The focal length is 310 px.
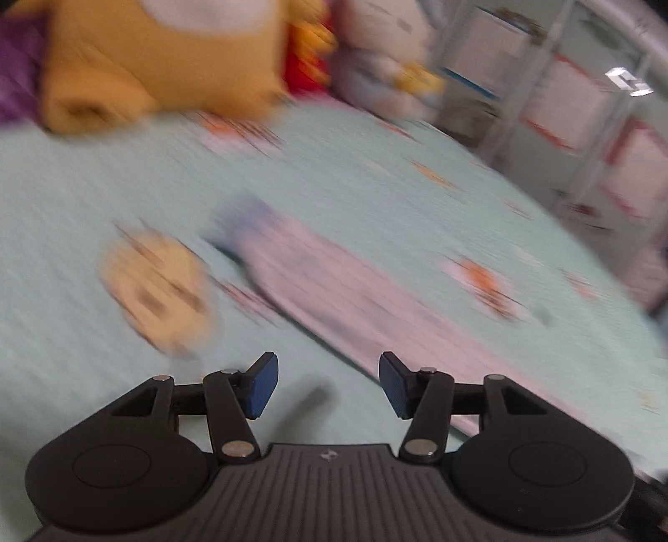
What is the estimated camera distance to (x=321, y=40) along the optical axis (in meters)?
0.630

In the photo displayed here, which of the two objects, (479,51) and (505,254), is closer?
(505,254)

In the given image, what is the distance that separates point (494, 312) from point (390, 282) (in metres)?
0.150

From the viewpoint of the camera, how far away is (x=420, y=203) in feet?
1.542

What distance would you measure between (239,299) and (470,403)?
0.564ft

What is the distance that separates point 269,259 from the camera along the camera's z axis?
0.254 metres

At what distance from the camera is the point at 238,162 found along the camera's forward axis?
34.6 centimetres

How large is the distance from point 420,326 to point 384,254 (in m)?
0.093

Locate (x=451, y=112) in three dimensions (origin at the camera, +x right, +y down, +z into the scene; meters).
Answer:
(0.872, -1.215, 1.843)

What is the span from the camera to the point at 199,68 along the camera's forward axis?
31.2 cm

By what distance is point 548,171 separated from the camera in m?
1.645

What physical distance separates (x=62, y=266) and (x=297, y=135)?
422mm

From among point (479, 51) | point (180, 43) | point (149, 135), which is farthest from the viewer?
point (479, 51)

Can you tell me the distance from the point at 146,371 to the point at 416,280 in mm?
258

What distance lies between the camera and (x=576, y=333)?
40.6 centimetres

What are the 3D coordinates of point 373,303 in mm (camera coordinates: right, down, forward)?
(38, 17, 264)

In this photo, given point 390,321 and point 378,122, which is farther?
point 378,122

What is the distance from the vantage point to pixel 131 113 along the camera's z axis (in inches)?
11.22

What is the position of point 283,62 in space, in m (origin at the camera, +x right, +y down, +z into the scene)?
(-0.119, -0.577, 0.656)

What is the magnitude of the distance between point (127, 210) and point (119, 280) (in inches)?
3.27

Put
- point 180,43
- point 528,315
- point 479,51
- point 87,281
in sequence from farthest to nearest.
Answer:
point 479,51 → point 528,315 → point 180,43 → point 87,281

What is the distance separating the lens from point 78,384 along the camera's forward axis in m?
0.125

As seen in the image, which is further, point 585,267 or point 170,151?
point 585,267
